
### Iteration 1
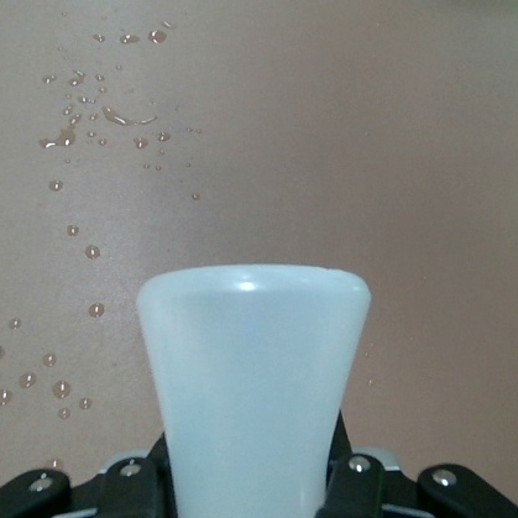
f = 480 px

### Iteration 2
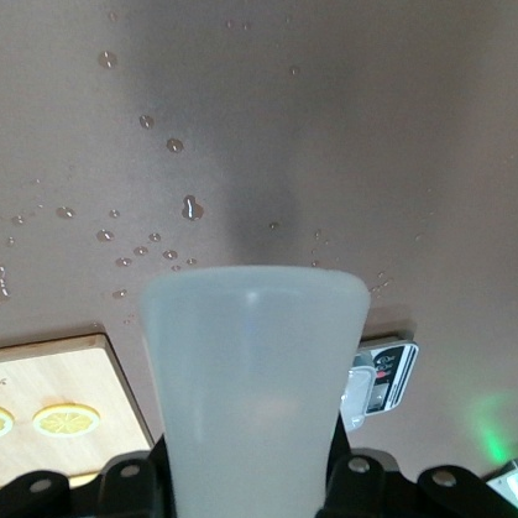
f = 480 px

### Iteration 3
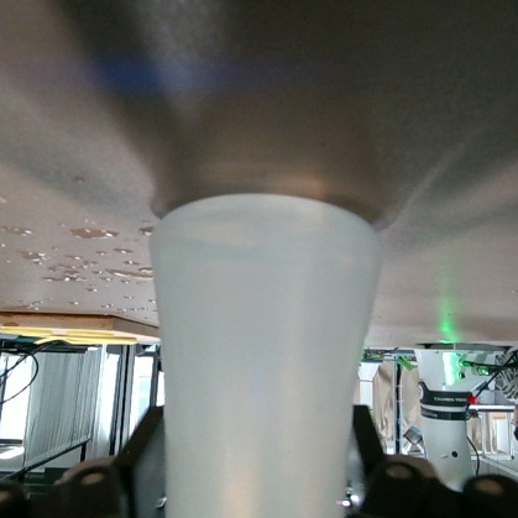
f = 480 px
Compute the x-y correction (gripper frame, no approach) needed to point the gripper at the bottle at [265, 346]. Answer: 0.005 m right, 0.045 m up
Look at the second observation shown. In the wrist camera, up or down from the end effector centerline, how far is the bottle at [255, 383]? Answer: 0.027 m up
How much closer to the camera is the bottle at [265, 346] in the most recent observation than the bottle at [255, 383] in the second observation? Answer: 0.024 m
